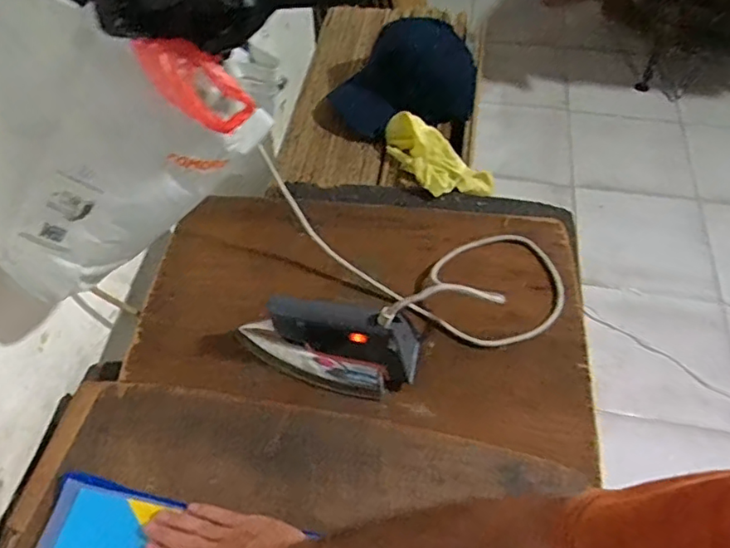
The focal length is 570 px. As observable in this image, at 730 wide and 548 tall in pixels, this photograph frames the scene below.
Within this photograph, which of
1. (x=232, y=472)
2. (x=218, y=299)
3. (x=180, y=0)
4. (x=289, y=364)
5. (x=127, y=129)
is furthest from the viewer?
(x=218, y=299)

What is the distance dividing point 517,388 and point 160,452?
421 millimetres

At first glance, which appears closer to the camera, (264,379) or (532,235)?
(264,379)

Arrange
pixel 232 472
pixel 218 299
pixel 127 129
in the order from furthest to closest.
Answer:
pixel 218 299
pixel 232 472
pixel 127 129

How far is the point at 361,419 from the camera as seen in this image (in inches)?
25.97

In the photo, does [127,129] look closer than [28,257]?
Yes

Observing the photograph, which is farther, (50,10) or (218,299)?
(218,299)

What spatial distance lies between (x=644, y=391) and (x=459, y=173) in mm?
1037

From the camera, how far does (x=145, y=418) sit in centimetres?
65.6

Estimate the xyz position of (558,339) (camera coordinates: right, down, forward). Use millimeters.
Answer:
(237, 80, 714)

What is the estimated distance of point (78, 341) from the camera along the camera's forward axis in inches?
28.71

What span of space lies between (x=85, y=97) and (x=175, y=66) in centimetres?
8.8

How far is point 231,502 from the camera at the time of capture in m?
0.605

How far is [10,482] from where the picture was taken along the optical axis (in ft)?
2.058

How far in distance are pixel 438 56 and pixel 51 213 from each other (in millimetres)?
654

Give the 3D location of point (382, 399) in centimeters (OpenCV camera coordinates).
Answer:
(2.0, 14.9, 67.6)

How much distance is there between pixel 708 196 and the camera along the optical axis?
1.966m

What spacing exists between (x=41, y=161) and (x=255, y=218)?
1.432 feet

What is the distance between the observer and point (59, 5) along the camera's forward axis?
1.058ft

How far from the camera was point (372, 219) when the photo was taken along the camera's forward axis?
83.3 centimetres

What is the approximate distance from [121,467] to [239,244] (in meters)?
0.335

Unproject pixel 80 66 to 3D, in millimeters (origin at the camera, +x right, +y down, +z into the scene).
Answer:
(-179, -130, 349)

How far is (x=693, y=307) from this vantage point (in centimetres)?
170.8
